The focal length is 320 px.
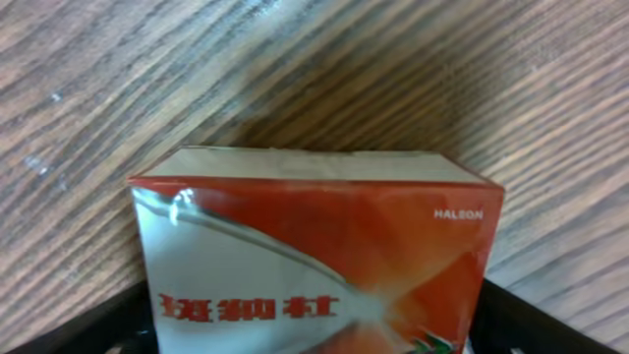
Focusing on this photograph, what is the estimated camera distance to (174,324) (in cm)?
6.7

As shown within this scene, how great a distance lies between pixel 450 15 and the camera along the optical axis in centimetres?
7.6

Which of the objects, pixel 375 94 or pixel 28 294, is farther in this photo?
pixel 28 294

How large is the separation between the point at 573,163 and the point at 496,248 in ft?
0.105

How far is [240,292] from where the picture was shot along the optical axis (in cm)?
6.5

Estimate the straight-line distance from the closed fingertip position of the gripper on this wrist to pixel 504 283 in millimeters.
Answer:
63

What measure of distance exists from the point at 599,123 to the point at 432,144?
0.148ft

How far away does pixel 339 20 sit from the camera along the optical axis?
76mm

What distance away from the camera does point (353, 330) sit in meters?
0.069

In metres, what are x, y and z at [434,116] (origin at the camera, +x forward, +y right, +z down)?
(0.084, 0.033, -0.016)

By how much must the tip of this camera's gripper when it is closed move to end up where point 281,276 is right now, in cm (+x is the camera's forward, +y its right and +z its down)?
(-3.1, -0.6, -1.5)

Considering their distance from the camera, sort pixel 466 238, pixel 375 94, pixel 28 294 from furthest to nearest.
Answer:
pixel 28 294
pixel 375 94
pixel 466 238

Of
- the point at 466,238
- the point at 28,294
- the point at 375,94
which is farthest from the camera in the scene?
the point at 28,294

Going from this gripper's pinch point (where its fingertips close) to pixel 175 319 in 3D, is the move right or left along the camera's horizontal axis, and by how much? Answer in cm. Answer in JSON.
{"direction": "left", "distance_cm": 2.8}

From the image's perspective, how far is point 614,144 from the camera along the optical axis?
0.088m

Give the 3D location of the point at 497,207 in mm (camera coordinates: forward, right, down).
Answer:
(60, 35, 6)

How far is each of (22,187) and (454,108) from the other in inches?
4.82

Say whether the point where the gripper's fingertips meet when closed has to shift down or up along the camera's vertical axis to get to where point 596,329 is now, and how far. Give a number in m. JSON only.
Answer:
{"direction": "down", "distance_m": 0.018}

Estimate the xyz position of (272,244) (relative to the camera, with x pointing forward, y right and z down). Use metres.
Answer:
(0.061, -0.008, 0.013)

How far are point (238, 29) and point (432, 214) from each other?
61 millimetres

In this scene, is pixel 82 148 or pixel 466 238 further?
pixel 82 148

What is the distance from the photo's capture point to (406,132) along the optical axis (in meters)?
0.085

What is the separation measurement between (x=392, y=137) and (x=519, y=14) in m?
0.041

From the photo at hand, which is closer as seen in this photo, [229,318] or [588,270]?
[229,318]

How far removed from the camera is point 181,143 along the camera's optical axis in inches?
3.40

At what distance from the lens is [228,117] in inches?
3.31

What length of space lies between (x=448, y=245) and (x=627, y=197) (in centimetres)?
7.3
